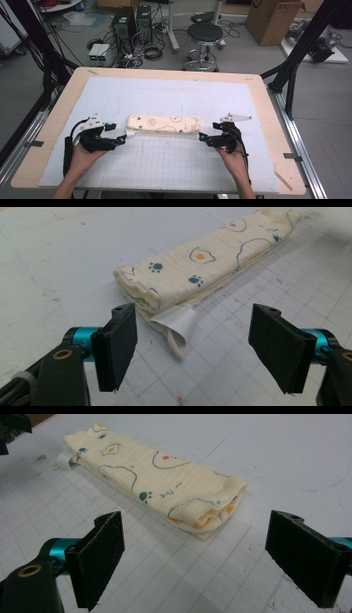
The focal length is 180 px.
What's the length of the vector from the spot at x=135, y=291 to the white label at x=176, y=322 (inches)? Tell me briefly.
Answer: Just about 1.8 inches.
Which sits further from the lens, the spot at x=75, y=233 or the white label at x=176, y=322? Tell me briefly.
Answer: The spot at x=75, y=233 lies farther out.
What's the camera depth reading for the spot at x=310, y=344 (inches)? Tell me briefly.
Answer: Looks like 2.7 inches.
the camera and the spot at x=237, y=316 less than 10 inches apart? (Y/N)
Answer: Y
I want to know how far the spot at x=135, y=291 is from the camera. Give it in inches. Tell me briefly.
Answer: I'd estimate 6.4 inches.
